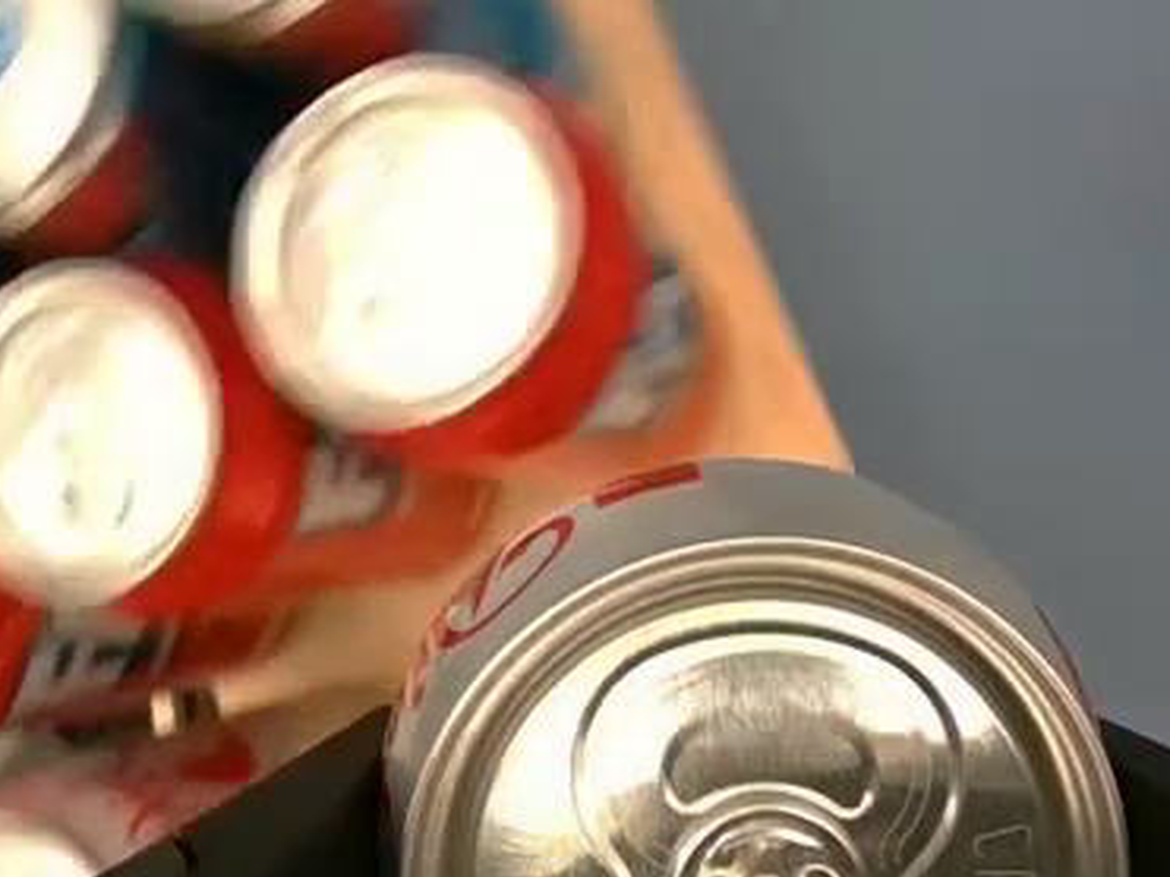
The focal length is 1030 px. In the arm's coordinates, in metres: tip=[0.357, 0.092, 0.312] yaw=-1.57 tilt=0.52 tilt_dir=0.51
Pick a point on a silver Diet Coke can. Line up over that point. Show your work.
Silver Diet Coke can: at (755, 834)
Spot straight below the gripper: (730, 755)
Gap right in the image ≈ 0.006 m
Gap up in the image ≈ -0.006 m
Image right, in the arm's axes = (cos(yaw), sin(yaw)) = (cos(-1.57), sin(-1.57)) = (0.001, -1.000)
Image up, in the arm's axes = (-sin(yaw), cos(yaw)) = (1.000, 0.001)
Move = gap right × image right + gap up × image up = 0.006 × (0.001, -1.000) + (-0.006) × (1.000, 0.001) = (-0.006, -0.006) m
New position = tip + move = (0.357, 0.092) + (-0.006, -0.006) = (0.351, 0.086) m
Distance to move = √((-0.006)² + (-0.006)²) = 0.008 m
Lined up to begin with (within 0.02 m)? 0.008 < 0.02, so yes
